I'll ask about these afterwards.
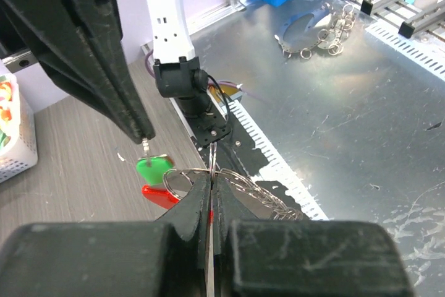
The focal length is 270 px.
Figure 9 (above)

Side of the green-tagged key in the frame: left.
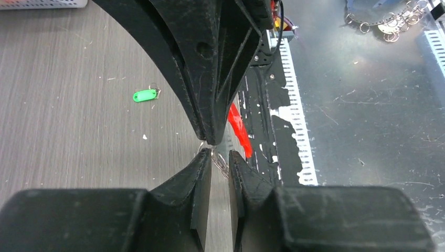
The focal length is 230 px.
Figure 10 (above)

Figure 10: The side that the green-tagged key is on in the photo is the left.
